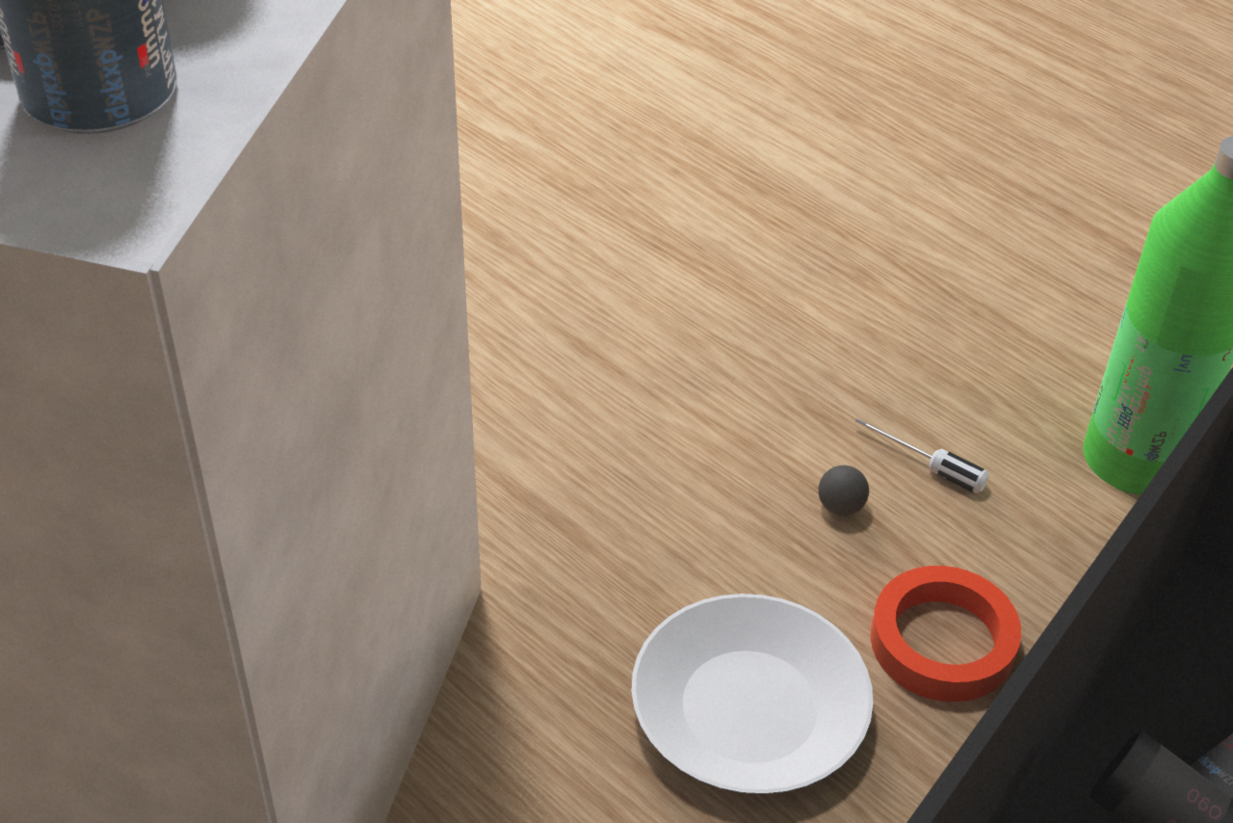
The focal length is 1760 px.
Prompt: Between the spot at (116, 234) and the screwdriver seen at (947, 464), how much farther out is the latter?
(A) 0.46 m
(B) 0.71 m
Response: B

Prompt: Could you tell me how far apart the ball seen at (843, 491) and the screwdriver seen at (947, 464) really are?
(A) 0.10 m
(B) 0.03 m
(C) 0.05 m
(D) 0.02 m
Response: A

Prompt: Using depth, how far is the plate seen at (751, 693) from the spot at (1110, 280)?
(A) 0.58 m
(B) 0.38 m
Response: A

Prompt: Is distance camera to the plate seen at (751, 693) smaller than 0.6 m?
(A) No
(B) Yes
Response: A

Prompt: Which of the spot at (33, 250) or the spot at (1227, 739) is the shorter distance from the camera?
(A) the spot at (33, 250)
(B) the spot at (1227, 739)
Response: A

Prompt: Estimate how far from the lens the ball seen at (843, 491) is.
(A) 1.36 m
(B) 5.97 m
(C) 12.52 m
(D) 2.85 m
Response: A

